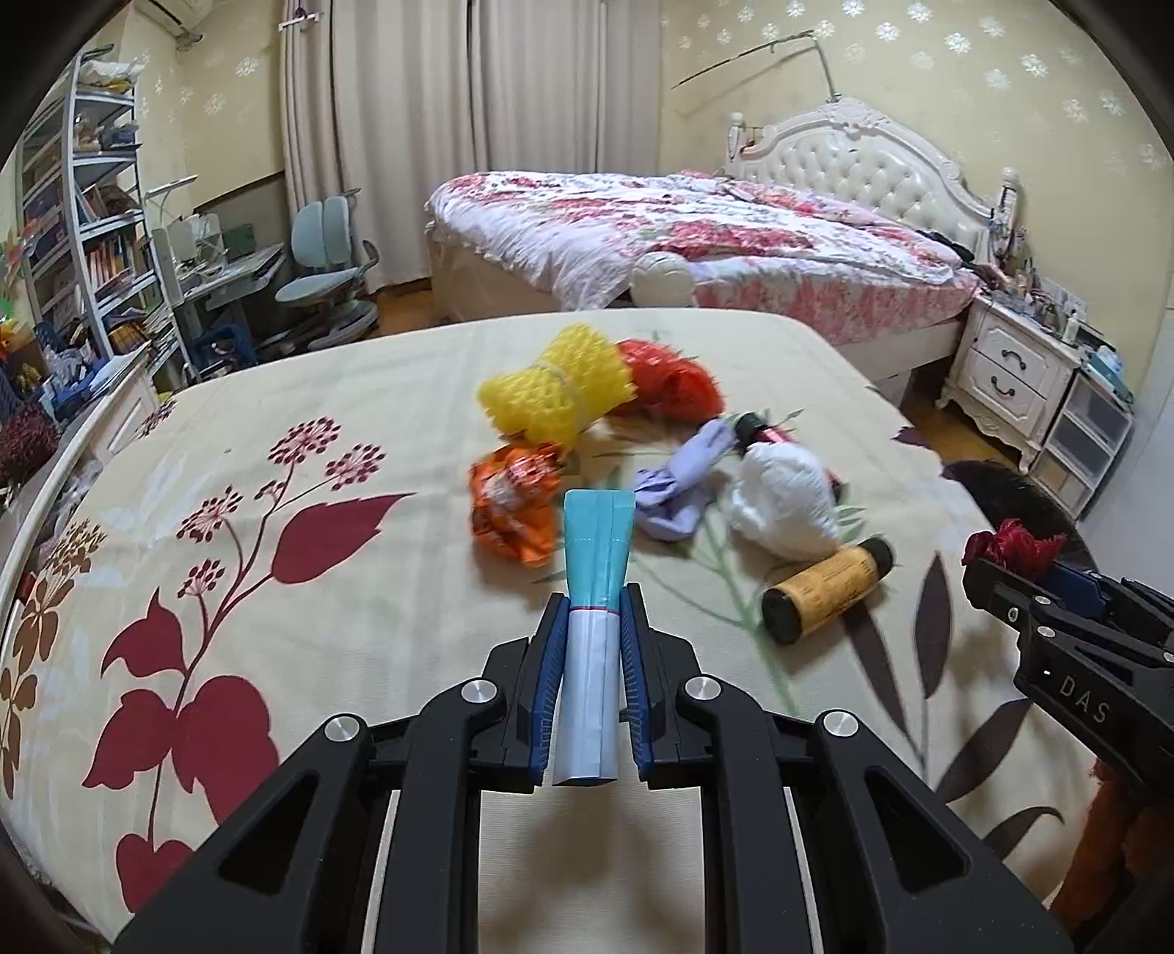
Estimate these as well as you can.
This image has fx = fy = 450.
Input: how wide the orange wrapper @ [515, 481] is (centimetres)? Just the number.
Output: 3.3
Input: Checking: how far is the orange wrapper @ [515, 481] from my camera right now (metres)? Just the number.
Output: 0.176
